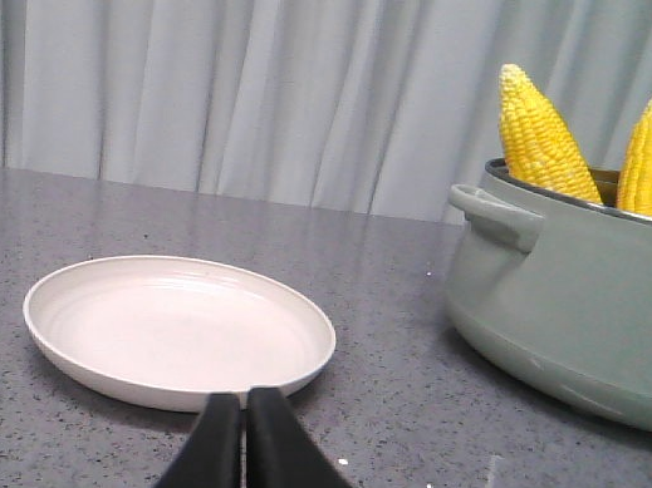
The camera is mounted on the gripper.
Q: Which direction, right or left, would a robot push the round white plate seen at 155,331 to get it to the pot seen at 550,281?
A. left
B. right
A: B
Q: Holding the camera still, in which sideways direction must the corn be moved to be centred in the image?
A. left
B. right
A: A
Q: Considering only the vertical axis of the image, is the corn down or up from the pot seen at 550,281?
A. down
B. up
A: B
